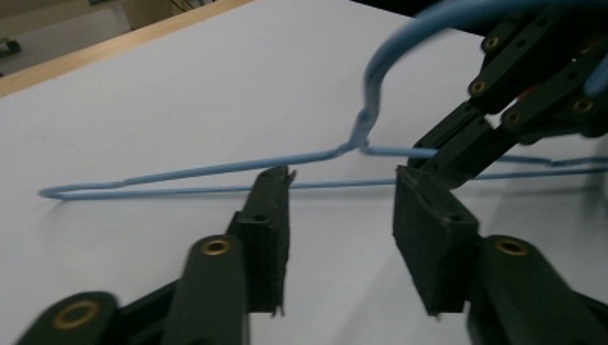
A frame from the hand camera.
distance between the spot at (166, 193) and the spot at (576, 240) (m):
0.281
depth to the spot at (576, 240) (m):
0.211
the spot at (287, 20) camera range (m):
0.456
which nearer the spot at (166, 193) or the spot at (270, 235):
spot at (270, 235)
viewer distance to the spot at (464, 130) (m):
0.147
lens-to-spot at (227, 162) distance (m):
0.265
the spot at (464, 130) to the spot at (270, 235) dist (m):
0.112
